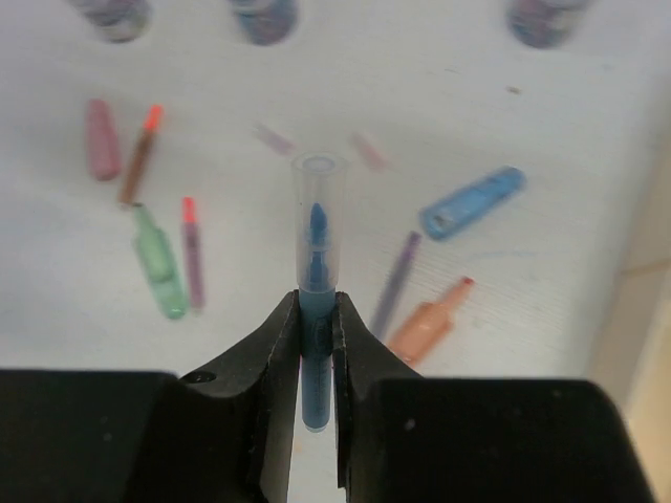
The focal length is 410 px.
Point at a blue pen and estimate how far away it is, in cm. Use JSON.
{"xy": [464, 206], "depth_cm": 32.1}
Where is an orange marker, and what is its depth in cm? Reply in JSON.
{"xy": [430, 324], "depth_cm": 31.2}
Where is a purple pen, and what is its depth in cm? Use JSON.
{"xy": [192, 233], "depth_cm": 36.9}
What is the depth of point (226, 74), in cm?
39.4
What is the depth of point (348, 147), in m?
0.360
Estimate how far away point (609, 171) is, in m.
0.317
